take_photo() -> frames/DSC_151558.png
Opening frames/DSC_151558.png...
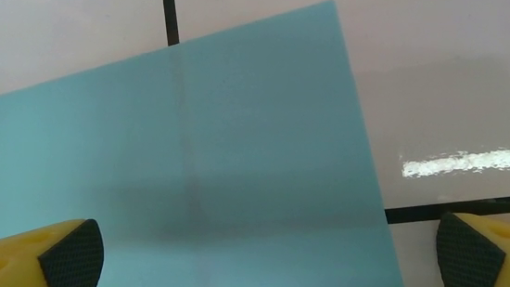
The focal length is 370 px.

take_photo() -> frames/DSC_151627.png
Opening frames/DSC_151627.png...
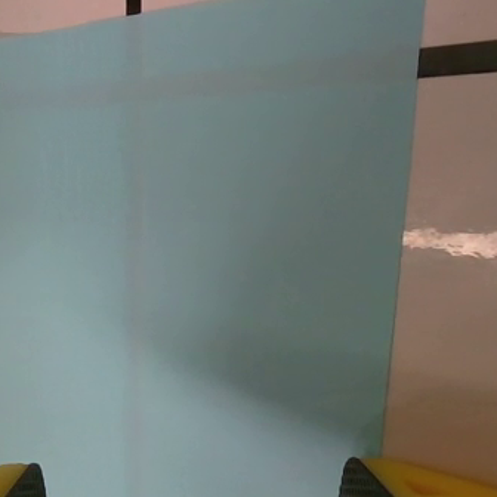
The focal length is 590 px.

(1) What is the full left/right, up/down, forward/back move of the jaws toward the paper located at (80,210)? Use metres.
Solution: Left by 0.024 meters, up by 0.028 meters, forward by 0.052 meters
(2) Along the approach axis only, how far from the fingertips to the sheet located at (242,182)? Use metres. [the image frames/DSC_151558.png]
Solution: ~0.017 meters
